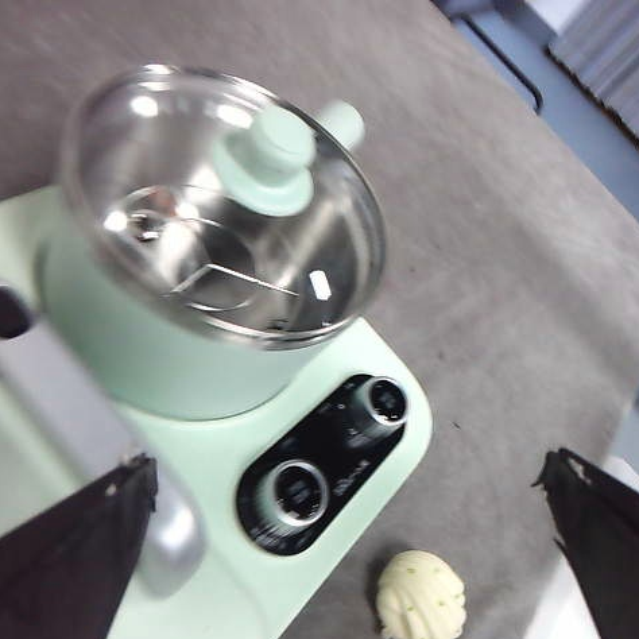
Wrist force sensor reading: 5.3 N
Prompt: how far sideways is the shell bun @ (419,596) from the tool tip
Response: Probably 3.8 cm to the right.

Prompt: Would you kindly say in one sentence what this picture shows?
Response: The picture shows a lidded pot on a pale green appliance with control knobs, seen from above on a grey surface between dark gripper fingers.

Prompt: Up or down, in the image from the gripper's camera, to point the fingers at the shell bun @ (419,596)?
Response: Shift down.

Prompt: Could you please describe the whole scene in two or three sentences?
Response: A pale green countertop appliance with two round knobs on a black panel sits on a grey surface, and a pot with a clear lid stands on it. A small cream-coloured, ridged item with green specks lies nearby. Dark gripper fingers show at the lower left and right edges, and part of the image is blurred.

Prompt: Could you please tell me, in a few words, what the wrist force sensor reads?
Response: 5.3 N

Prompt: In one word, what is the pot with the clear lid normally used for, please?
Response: Cooking

